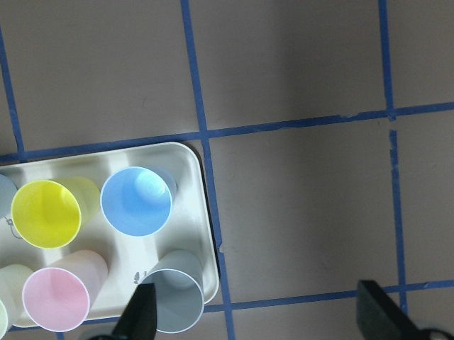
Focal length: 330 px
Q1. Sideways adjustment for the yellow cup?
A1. left 23.2 centimeters

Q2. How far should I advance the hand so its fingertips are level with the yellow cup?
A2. 24.0 centimeters

